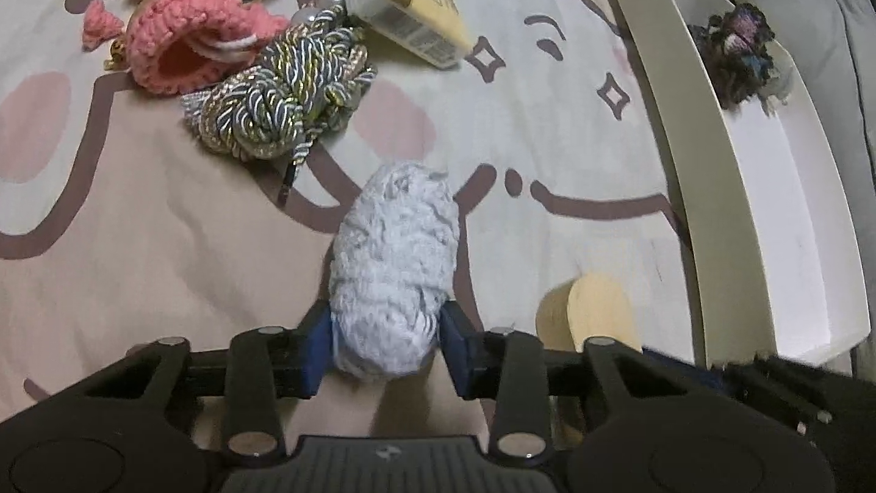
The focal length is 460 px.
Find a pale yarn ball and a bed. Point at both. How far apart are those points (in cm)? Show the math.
Pale yarn ball: pixel (394, 267), depth ≈ 14.1 cm
Bed: pixel (83, 249), depth ≈ 15.0 cm
Offset across the image ≈ 12.2 cm
Depth offset = 15.0 − 14.1 = 0.9 cm
Distance = √(offset across the image² + depth offset²) = √(12.2² + 0.9²) = 12.2 cm
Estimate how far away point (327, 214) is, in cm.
18.8
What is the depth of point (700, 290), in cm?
21.9
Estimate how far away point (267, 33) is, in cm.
18.0
